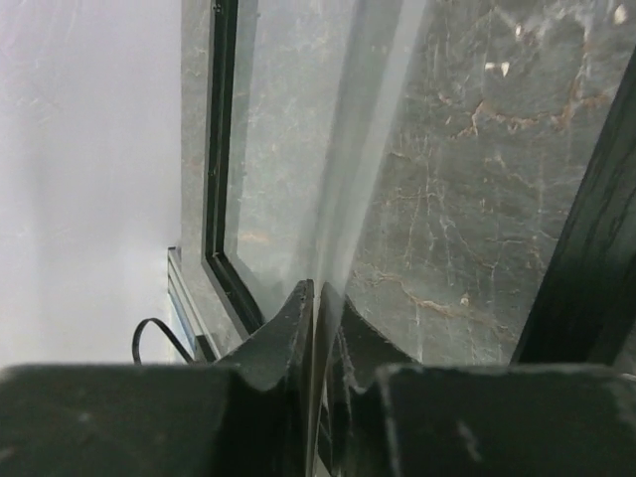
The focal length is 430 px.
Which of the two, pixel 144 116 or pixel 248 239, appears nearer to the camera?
pixel 248 239

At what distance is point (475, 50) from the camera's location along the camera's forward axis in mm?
134

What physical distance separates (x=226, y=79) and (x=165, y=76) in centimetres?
27.0

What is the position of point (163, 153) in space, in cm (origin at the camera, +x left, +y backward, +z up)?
(21.5, -60.1, 11.8)

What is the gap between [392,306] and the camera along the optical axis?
18.2 cm

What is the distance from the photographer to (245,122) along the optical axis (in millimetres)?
321

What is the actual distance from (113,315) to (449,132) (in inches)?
25.43

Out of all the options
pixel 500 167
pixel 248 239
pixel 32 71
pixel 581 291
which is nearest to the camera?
pixel 581 291

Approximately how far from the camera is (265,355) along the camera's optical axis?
0.082 m

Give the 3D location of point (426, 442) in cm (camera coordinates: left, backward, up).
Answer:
(-0.8, -3.3, -1.6)

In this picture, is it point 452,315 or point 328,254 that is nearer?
point 452,315

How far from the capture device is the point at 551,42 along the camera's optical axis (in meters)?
0.113

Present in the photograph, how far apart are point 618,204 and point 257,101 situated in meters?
0.246

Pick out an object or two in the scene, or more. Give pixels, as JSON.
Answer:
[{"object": "thin clear sheet", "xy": [371, 120]}]

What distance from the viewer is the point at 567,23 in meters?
0.108

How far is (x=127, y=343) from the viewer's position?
2.267 feet

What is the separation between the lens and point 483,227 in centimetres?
13.7
